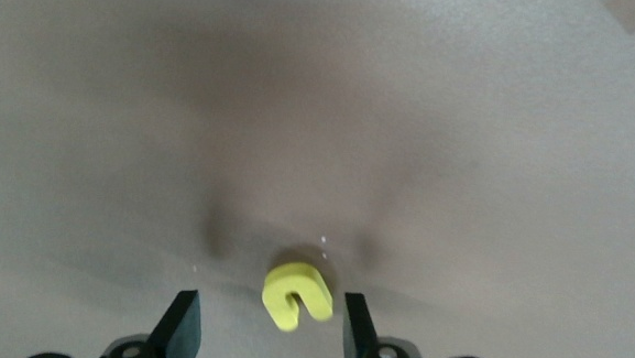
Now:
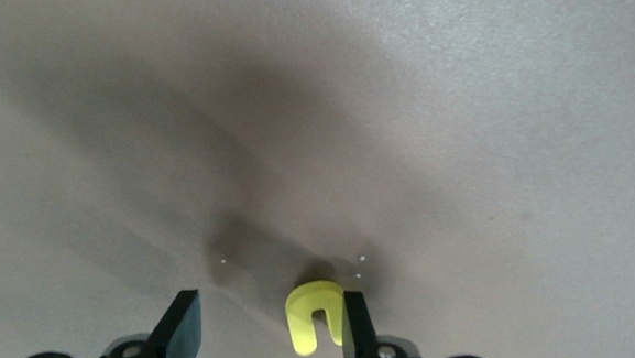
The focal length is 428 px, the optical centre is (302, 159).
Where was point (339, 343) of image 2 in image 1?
[318, 319]
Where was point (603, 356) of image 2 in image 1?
[589, 281]
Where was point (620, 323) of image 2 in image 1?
[599, 247]
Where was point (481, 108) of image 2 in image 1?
[398, 69]
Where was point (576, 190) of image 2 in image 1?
[521, 128]
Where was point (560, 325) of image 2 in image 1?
[538, 262]
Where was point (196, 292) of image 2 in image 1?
on the gripper
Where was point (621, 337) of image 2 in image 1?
[603, 261]
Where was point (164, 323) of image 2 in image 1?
on the gripper
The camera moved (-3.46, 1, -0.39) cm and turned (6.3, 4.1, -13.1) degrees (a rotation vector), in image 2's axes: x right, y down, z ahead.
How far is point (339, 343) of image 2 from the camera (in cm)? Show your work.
Same point in image 1: (318, 319)
Lens distortion: small
Corrected for the turn = (318, 319) rotated by (-6.3, -4.1, 13.1) degrees = (243, 371)
Shift in x = 243 - 339 = -96 px
Pixels from centre = 243 - 302 = -59 px
Depth = (focal length · move right - pixels from centre · move ahead) / shift = (428 · (-3.46) - (-59) · (-0.39)) / (-96) = (-1480.88 - 23.01) / (-96) = -1503.89 / (-96) = 15.7 cm
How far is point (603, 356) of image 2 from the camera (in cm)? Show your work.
Same point in image 1: (589, 281)
Lens distortion: small
Corrected for the turn = (589, 281) rotated by (-6.3, -4.1, 13.1) degrees = (519, 387)
Shift in x = 519 - 603 = -84 px
Pixels from centre = 519 - 302 = 217 px
Depth = (focal length · move right - pixels from centre · move ahead) / shift = (428 · (-3.46) - 217 · (-0.39)) / (-84) = (-1480.88 - (-84.63)) / (-84) = -1396.25 / (-84) = 16.6 cm
